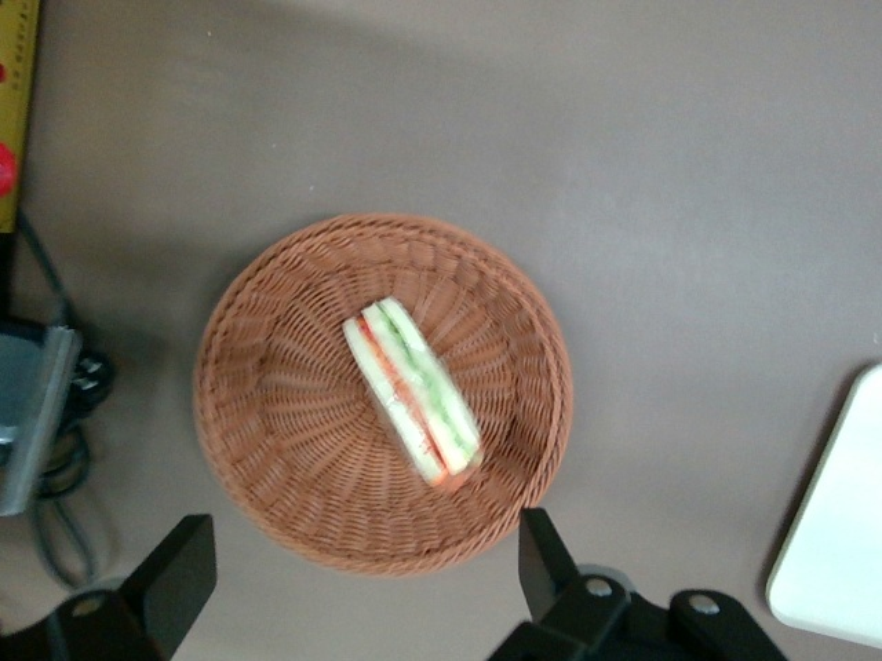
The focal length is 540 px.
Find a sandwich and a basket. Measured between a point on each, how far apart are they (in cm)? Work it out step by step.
Sandwich: pixel (411, 393), depth ≈ 37.4 cm
Basket: pixel (277, 415), depth ≈ 45.9 cm
Offset in the image plane ≈ 12.3 cm
Depth offset = 45.9 − 37.4 = 8.5 cm
Distance = √(offset in the image plane² + depth offset²) = √(12.3² + 8.5²) = 15.0 cm
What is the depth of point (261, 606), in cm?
50.9
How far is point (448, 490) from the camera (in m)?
0.470
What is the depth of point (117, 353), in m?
0.460
